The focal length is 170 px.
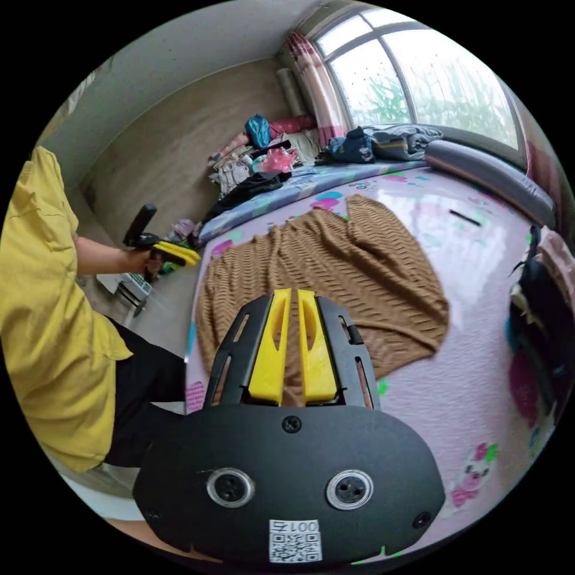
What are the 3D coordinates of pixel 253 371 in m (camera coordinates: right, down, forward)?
(-0.015, 0.033, 0.067)

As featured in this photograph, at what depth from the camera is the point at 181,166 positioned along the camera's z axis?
201.1 centimetres

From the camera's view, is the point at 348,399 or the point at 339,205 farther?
the point at 339,205

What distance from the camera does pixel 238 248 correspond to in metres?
0.59

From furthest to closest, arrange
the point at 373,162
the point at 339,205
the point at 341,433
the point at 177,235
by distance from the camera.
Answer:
the point at 177,235 → the point at 373,162 → the point at 339,205 → the point at 341,433

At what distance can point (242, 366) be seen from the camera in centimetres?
6.7

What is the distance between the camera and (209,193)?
8.116 ft

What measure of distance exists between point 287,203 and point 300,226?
1.045 feet

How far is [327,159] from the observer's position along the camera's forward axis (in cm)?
105.6

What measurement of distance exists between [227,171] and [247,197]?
38.65 inches

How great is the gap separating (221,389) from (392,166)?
119.3 cm

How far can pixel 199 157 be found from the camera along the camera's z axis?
2.01 meters

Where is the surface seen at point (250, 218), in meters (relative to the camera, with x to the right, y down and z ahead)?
(-0.195, -0.380, 0.800)

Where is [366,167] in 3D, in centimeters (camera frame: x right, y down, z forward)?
(45.6, -73.7, 76.2)

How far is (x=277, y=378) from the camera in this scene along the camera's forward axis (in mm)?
64

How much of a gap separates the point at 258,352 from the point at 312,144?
286.6 centimetres

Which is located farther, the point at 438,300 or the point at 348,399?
the point at 438,300

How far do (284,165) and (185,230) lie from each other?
2.21 metres

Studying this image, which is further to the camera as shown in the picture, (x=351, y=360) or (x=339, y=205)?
(x=339, y=205)

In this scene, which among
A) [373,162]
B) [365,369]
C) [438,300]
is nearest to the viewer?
[365,369]

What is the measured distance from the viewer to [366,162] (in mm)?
820

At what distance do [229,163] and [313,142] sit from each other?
4.310 feet

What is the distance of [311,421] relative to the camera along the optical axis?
44mm
